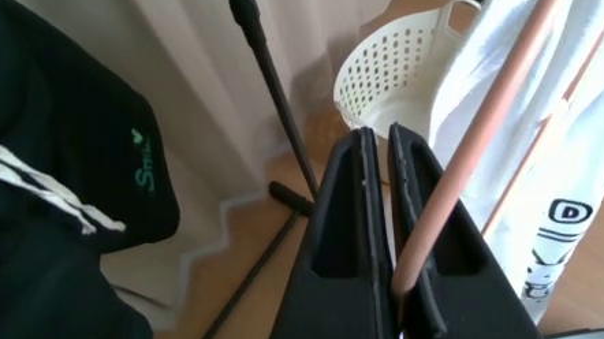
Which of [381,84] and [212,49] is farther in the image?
[381,84]

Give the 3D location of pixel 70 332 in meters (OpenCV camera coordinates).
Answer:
(-0.210, 0.150, 0.427)

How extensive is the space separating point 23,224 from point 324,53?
103.0 cm

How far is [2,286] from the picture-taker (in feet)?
1.172

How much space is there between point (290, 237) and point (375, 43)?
595mm

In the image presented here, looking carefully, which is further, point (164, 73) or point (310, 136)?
point (310, 136)

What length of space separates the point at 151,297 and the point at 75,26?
2.242 feet

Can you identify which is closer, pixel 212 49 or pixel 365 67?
pixel 212 49

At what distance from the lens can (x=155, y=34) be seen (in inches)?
31.87

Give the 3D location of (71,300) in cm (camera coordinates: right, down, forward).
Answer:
(-21.2, 12.1, 43.4)

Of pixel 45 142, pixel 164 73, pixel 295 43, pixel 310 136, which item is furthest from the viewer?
pixel 310 136

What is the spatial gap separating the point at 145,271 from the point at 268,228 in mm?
358

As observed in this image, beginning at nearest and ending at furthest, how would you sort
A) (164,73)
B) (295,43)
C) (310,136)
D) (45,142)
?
1. (45,142)
2. (164,73)
3. (295,43)
4. (310,136)

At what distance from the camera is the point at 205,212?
4.127ft

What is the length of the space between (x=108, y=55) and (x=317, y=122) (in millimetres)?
781

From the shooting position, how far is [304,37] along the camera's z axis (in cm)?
115.5

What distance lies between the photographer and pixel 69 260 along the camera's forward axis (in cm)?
43.5

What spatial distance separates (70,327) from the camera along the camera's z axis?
0.428 meters

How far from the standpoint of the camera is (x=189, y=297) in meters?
1.279

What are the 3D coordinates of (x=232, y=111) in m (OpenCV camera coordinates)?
(-0.163, -0.140, 1.089)

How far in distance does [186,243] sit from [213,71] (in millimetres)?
522

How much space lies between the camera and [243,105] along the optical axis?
1116 mm

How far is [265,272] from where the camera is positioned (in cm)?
126.1
